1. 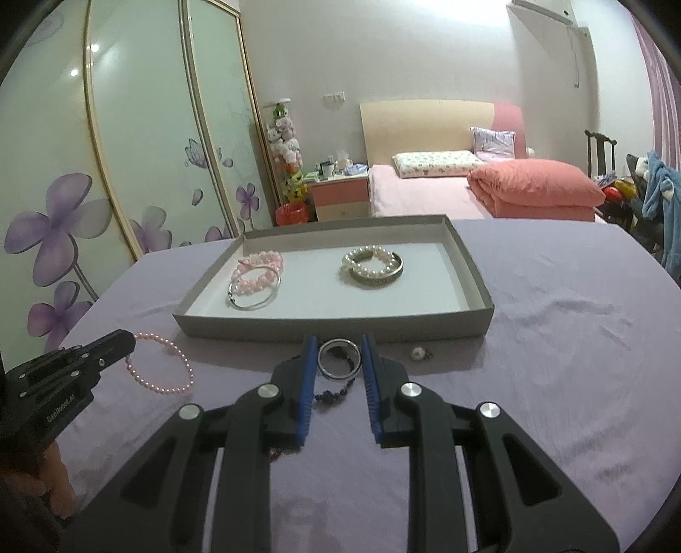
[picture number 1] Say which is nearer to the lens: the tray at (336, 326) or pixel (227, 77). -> the tray at (336, 326)
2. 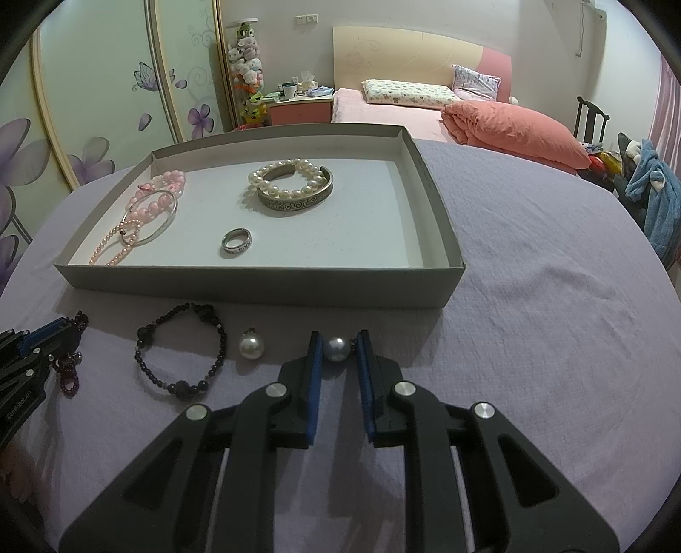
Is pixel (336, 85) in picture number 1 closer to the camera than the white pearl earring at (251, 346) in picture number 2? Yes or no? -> no
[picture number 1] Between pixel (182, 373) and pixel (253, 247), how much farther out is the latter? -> 19.2 cm
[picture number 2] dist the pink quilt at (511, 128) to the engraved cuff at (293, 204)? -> 110.8 cm
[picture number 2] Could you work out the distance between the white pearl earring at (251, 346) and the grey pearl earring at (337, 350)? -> 4.2 cm
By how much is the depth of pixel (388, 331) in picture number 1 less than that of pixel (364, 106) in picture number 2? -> 112.5 cm
